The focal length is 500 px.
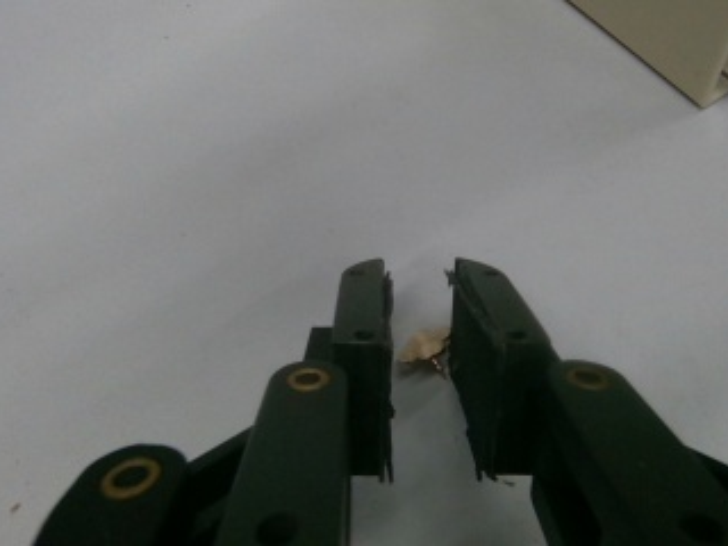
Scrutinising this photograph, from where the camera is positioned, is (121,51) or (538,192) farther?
(121,51)

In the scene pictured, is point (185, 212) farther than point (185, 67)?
No

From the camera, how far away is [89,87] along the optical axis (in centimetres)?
15.2

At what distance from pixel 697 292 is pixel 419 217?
69 mm

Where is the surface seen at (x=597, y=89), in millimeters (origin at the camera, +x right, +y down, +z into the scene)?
(68, -53, 142)

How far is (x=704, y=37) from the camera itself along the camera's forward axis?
12.6 centimetres

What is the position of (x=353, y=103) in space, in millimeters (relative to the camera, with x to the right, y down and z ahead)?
(-3, -50, 144)

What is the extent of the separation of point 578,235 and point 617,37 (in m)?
0.069

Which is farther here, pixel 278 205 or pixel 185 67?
pixel 185 67

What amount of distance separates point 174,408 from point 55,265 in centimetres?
5.2

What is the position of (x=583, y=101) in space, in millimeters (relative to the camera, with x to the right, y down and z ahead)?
(63, -49, 141)

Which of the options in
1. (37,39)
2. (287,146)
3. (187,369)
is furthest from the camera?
(37,39)

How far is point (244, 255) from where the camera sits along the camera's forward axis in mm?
126

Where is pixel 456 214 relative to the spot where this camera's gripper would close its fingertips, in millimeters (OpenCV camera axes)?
(13, -23, 14)

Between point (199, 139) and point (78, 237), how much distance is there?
0.042 metres

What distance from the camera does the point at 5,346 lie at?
120 millimetres

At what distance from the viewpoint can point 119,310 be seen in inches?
4.79

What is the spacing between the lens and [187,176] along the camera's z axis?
0.137 meters

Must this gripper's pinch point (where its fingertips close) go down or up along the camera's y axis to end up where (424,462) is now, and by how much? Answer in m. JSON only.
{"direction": "down", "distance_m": 0.033}

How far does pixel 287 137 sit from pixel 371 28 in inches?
1.92

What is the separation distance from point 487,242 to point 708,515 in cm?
8.4

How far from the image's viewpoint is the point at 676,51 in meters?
0.134

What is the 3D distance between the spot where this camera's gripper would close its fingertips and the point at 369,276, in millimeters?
24

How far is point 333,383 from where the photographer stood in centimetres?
6.8

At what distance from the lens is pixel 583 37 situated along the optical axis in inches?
5.93

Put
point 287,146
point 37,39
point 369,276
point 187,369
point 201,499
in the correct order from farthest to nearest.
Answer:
point 37,39 > point 287,146 > point 187,369 > point 369,276 > point 201,499

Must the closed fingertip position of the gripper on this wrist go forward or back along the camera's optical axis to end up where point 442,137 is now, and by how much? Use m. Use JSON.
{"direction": "forward", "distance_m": 0.024}
